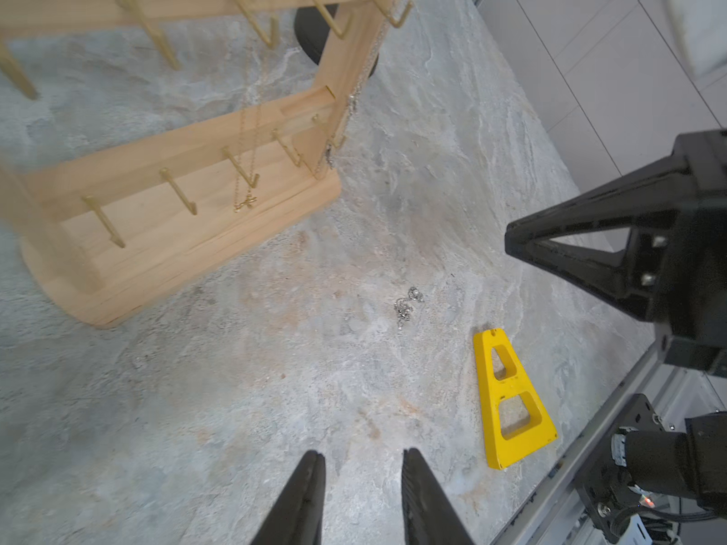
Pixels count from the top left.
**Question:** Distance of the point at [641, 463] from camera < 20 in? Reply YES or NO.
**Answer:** YES.

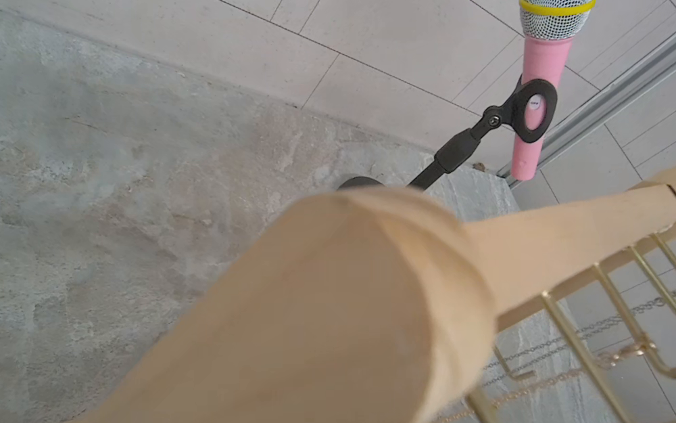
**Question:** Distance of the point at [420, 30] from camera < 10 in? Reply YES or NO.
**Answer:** NO.

